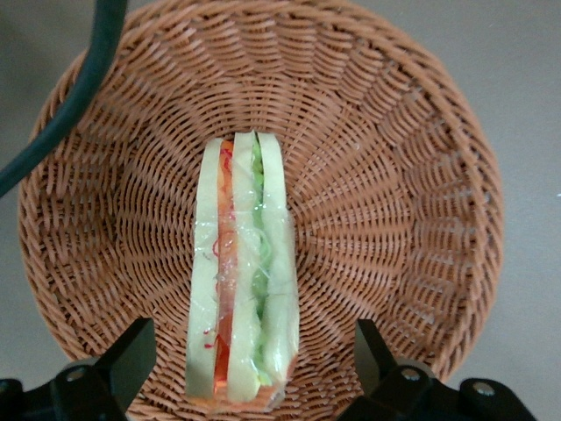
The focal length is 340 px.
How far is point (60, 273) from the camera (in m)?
0.23
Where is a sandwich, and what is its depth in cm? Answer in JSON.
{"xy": [241, 281], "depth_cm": 16.1}
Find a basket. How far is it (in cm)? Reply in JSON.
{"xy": [394, 220], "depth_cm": 23.5}
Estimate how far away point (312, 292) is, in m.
0.25
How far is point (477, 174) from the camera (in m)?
0.18
